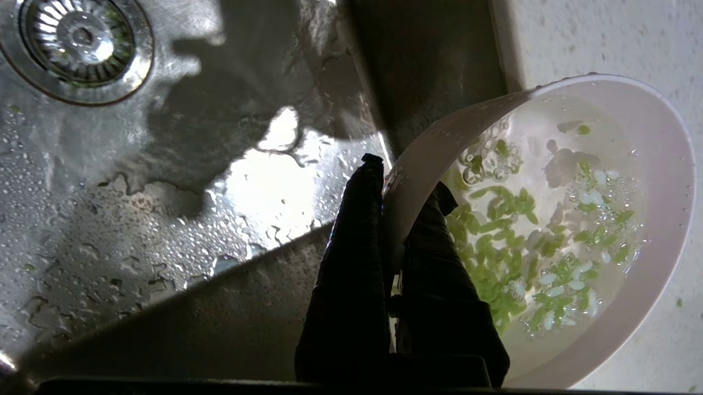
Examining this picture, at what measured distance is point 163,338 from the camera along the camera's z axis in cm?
42.4

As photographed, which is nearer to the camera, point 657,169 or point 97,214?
point 657,169

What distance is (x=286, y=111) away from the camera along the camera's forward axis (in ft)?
1.240

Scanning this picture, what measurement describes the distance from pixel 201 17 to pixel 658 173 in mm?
360

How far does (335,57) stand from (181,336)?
370 millimetres

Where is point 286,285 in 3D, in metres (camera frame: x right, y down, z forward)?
(-0.083, 0.102, 0.449)

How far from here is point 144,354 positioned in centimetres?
42.6

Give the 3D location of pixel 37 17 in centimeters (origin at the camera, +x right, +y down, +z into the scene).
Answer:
(-26.0, -15.5, 29.4)

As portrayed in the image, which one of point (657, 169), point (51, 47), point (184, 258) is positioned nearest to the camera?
point (657, 169)

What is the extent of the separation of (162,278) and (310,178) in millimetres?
202

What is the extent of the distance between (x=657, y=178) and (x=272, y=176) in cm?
33.0

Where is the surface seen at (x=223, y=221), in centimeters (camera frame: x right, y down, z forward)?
(-14.5, 2.0, 40.0)

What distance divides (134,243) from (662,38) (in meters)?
0.491

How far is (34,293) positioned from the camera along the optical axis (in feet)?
1.213

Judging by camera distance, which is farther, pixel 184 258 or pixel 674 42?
pixel 184 258

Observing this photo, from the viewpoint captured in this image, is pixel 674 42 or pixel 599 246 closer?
pixel 599 246

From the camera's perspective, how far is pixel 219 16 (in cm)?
33.1

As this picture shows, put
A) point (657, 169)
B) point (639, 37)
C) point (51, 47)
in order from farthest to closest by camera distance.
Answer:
1. point (51, 47)
2. point (639, 37)
3. point (657, 169)

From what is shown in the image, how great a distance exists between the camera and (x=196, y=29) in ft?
1.081

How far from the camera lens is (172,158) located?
0.363 m

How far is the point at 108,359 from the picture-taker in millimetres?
415

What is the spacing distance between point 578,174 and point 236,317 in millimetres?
405

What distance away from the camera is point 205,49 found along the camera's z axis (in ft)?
1.107
